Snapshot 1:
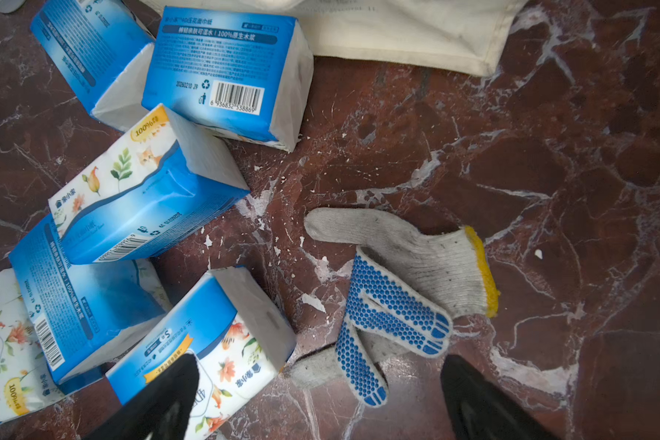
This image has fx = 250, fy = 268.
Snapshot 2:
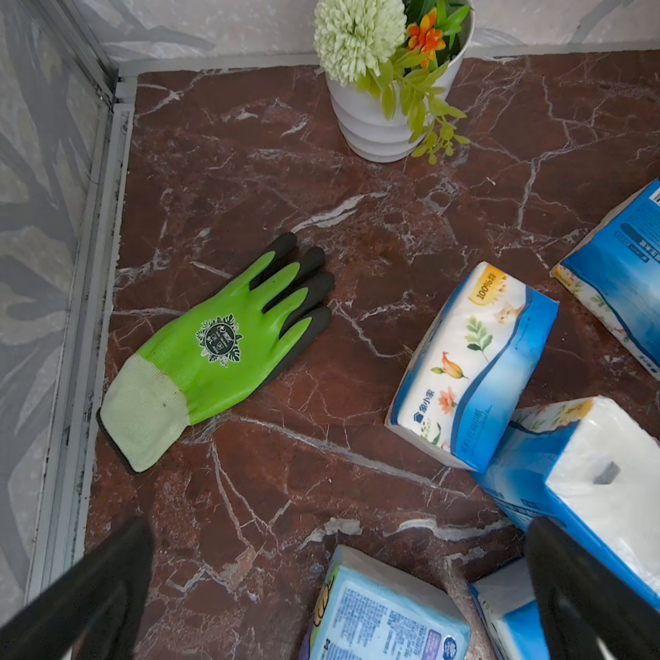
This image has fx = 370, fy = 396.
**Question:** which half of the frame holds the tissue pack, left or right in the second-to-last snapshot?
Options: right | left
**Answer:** left

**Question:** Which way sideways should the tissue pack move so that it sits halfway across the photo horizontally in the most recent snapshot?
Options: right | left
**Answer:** left

